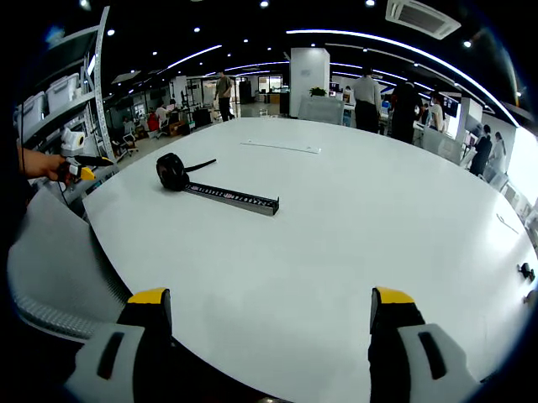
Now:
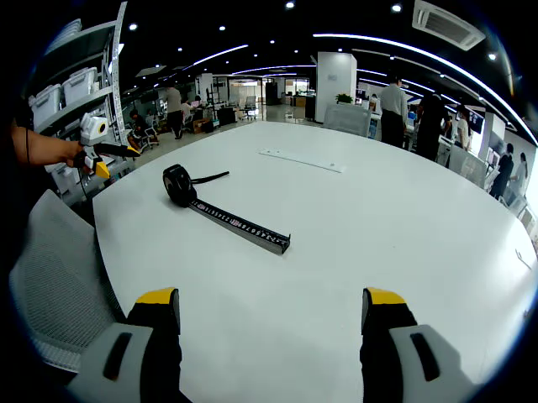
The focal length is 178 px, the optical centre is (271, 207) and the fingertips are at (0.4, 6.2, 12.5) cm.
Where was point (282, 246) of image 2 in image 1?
[273, 208]
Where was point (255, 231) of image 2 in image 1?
[248, 199]
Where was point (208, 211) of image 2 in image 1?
[202, 191]
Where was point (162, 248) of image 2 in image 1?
[162, 226]
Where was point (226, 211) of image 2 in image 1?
[219, 188]
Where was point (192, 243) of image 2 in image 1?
[191, 217]
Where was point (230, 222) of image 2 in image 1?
[224, 196]
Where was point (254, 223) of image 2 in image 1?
[245, 194]
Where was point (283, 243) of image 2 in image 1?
[273, 205]
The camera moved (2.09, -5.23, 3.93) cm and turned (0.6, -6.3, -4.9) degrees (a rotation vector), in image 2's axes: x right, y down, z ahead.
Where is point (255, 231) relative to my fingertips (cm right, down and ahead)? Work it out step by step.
Same point in image 1: (248, 199)
Lens distortion: small
Without the rotation = (248, 199) rotated by (-0.6, 6.3, 4.9) degrees = (268, 200)
Parallax in y = 200 - 231 = -31 px
Pixels from centre = 200 - 207 = -7 px
Depth = (focal length * move down - pixels from centre * move ahead) / parallax = (178 * (-5.23) - (-7) * 3.93) / (-31) = (-930.94 - (-27.51)) / (-31) = -903.43 / (-31) = 29.1 cm
Right of the camera = (x - centre x) * depth / focal length = (255 - 271) * 29.1 / 178 = -2.6 cm
Down from the camera = (y - centre y) * depth / focal length = (231 - 207) * 29.1 / 178 = 3.9 cm
From the fingertips = (right, down, depth) - fingertips = (-2.6, 3.9, 29.1) - (0.4, 6.2, 12.5) = (-3.0, -2.3, 16.6) cm
Between the fingers? no
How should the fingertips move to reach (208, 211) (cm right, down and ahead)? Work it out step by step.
Same point in image 1: (202, 191)
Lens distortion: too large to triangulate
Depth by eye ~ 34.1 cm
Right of the camera ~ -12.6 cm
Down from the camera ~ 0.9 cm
From the fingertips = (right, down, depth) - fingertips = (-12.6, 0.9, 34.1) - (0.4, 6.2, 12.5) = (-13.0, -5.3, 21.6) cm
Between the fingers? no
